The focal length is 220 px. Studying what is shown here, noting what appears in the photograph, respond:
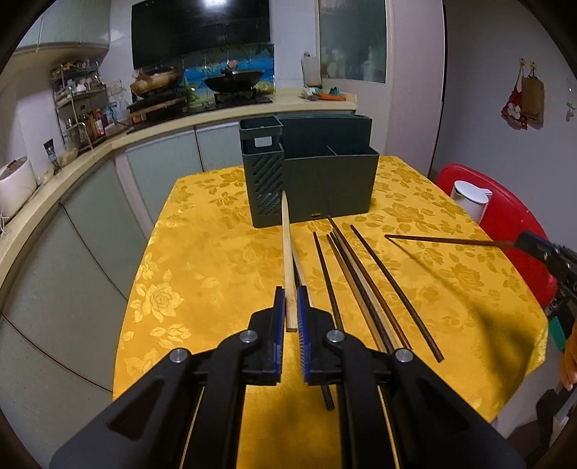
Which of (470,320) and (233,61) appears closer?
(470,320)

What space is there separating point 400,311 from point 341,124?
0.284 m

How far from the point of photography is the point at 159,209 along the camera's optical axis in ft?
3.395

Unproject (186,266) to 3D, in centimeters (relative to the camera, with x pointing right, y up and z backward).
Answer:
(-15.0, -3.9, -30.3)

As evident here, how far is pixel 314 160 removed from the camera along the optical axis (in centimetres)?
30.0

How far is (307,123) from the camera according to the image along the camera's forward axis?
0.988 feet

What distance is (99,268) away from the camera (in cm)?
63.0

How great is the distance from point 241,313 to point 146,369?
13.8 centimetres

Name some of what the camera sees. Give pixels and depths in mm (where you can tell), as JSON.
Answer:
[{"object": "table", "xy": [202, 260], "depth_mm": 313}, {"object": "dark green utensil holder", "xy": [310, 173], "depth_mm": 314}, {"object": "pale bamboo chopstick", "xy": [287, 253]}]

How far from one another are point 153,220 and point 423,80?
1.487 m

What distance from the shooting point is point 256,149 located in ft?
0.925

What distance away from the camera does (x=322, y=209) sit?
364 millimetres

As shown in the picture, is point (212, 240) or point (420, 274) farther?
point (212, 240)

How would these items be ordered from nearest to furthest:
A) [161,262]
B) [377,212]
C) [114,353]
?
[161,262], [377,212], [114,353]

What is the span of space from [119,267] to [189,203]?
683mm

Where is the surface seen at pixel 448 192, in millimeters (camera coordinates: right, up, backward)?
(638, 187, -698)

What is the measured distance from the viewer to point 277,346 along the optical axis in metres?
0.079

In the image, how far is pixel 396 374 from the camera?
59mm
